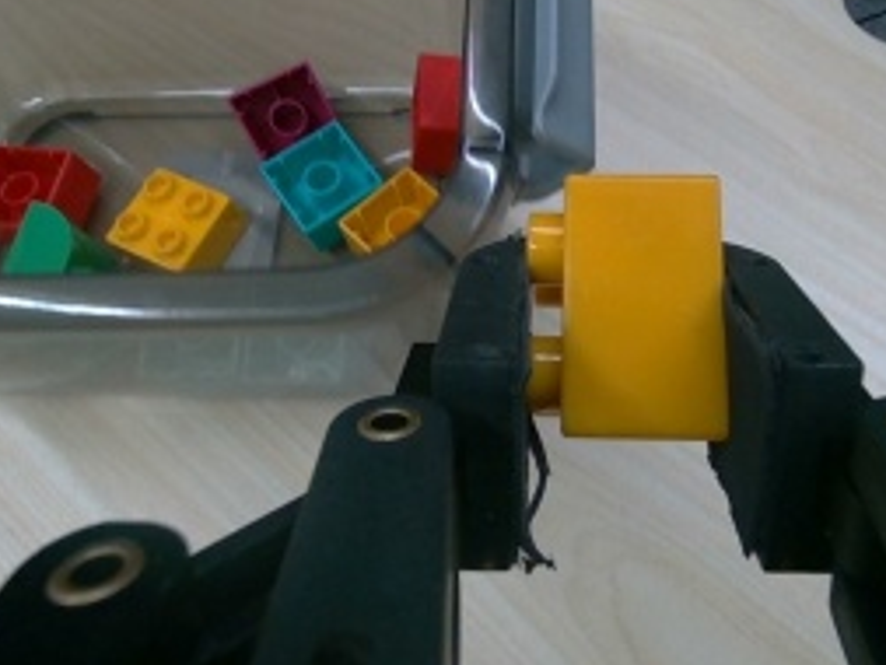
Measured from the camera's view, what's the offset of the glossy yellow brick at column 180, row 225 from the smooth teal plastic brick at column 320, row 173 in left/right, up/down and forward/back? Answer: 4.6 cm to the left, 1.9 cm down, 0.8 cm back
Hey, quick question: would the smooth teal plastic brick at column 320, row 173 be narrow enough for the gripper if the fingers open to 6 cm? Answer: yes
